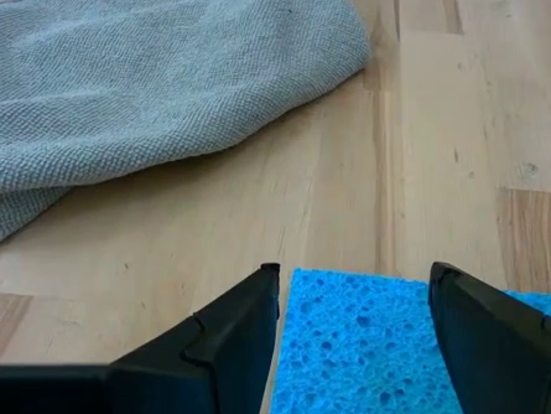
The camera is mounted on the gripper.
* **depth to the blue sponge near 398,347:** 137 millimeters
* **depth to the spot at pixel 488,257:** 166 millimeters
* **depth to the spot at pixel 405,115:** 216 millimeters
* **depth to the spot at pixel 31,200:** 189 millimeters
